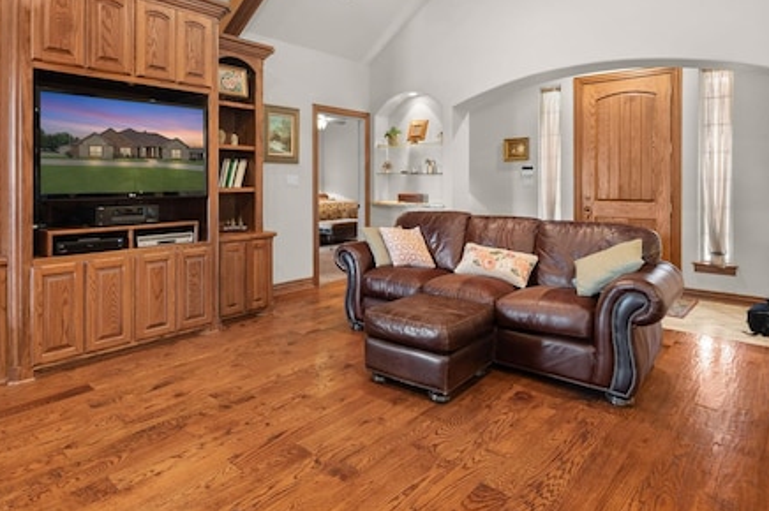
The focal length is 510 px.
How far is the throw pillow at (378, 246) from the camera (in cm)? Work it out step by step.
Edges: (368, 226), (383, 266)
Real span ≈ 36.7 cm
Span in pixels = √((383 - 368)² + (266 - 226)²) = 43 px
Depth = focal length × real span / span in pixels = 510 × 36.7 / 43 = 435.3 cm
